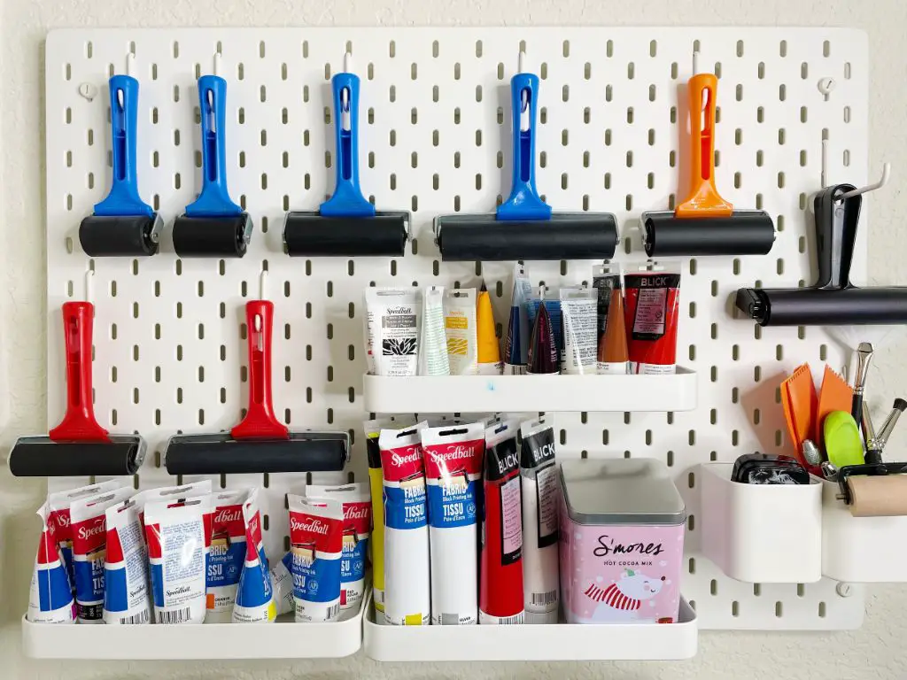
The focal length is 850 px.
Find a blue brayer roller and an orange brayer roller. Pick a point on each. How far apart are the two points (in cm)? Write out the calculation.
Blue brayer roller: at (525, 208), depth ≈ 76.3 cm
Orange brayer roller: at (704, 197), depth ≈ 76.9 cm
Offset in the image plane ≈ 16.2 cm
Depth offset = 76.9 − 76.3 = 0.6 cm
Total distance = √(offset in the image plane² + depth offset²) = √(16.2² + 0.6²) = 16.2 cm
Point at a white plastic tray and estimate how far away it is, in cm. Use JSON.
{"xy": [196, 641], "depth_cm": 72.4}
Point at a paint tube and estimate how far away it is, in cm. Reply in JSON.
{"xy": [538, 520], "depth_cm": 73.6}
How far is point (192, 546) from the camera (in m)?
0.74
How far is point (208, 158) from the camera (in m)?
0.77
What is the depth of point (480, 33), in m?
0.79
